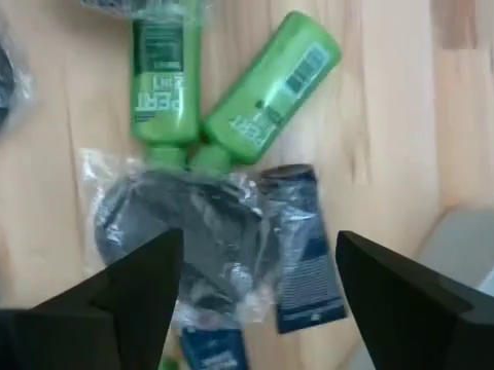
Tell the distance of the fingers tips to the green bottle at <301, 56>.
11.1 cm
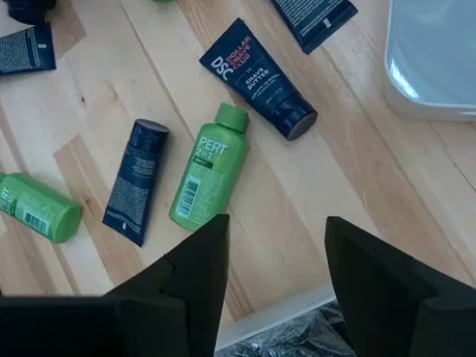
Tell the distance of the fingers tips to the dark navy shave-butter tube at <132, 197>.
19.8 cm
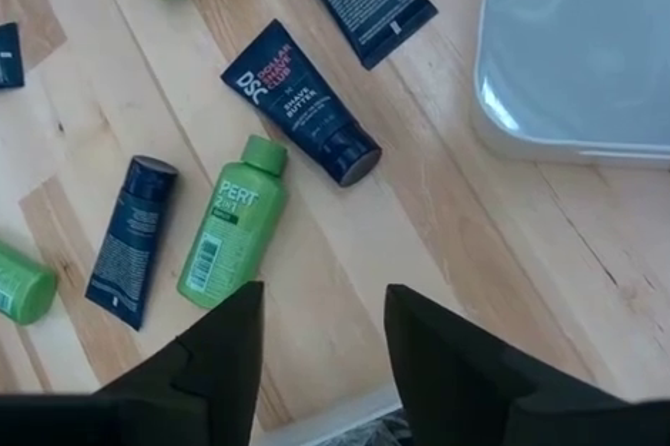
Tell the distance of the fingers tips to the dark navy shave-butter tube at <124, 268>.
20.1 cm
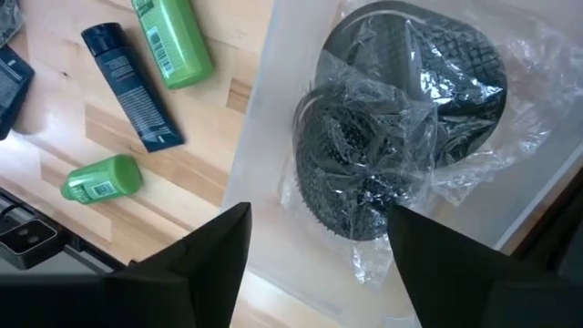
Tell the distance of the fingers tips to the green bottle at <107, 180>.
23.9 cm
